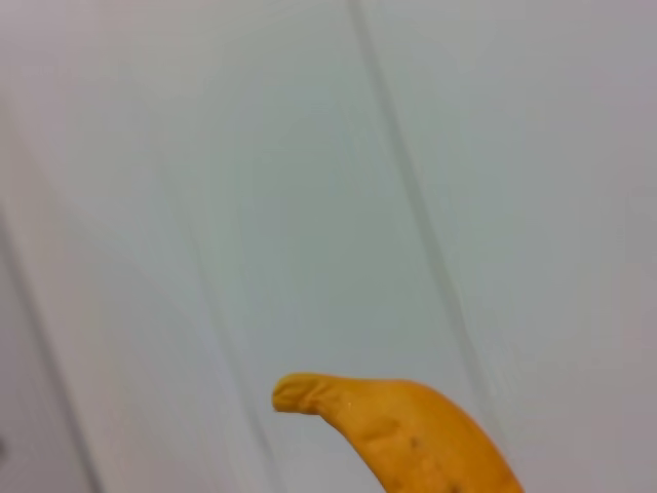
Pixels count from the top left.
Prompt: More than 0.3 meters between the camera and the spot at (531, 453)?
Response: yep

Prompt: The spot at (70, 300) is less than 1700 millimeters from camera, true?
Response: yep

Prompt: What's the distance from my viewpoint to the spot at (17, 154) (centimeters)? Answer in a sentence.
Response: The camera is separated from the spot at (17, 154) by 104.1 centimeters.

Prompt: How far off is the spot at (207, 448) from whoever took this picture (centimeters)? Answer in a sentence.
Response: Seen from the camera, the spot at (207, 448) lies at a depth of 88.5 centimeters.

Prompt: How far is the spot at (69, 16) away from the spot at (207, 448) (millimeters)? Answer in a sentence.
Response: Measured in 3D, the distance from the spot at (69, 16) to the spot at (207, 448) is 600 millimeters.

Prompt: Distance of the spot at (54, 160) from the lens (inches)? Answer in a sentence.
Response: The spot at (54, 160) appears at a camera distance of 37.4 inches.

